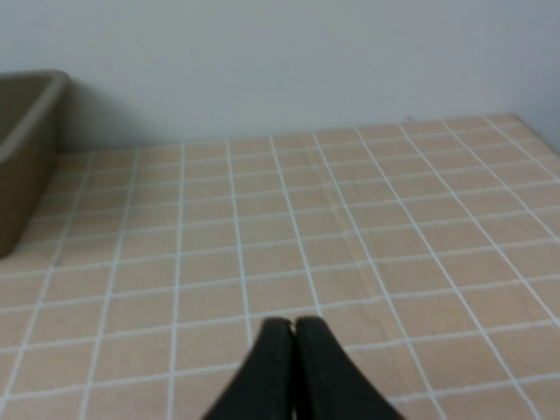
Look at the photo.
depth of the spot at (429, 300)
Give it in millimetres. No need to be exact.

351

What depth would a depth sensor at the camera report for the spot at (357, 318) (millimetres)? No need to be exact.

340

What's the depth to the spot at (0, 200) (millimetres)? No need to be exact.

393

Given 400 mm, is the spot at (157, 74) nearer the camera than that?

nope

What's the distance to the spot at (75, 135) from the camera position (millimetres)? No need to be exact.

571

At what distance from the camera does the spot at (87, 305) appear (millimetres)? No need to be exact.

365

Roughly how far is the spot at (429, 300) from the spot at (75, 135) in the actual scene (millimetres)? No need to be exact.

412

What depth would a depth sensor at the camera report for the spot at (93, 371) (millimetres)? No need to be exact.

315

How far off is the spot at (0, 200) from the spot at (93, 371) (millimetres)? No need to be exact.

161

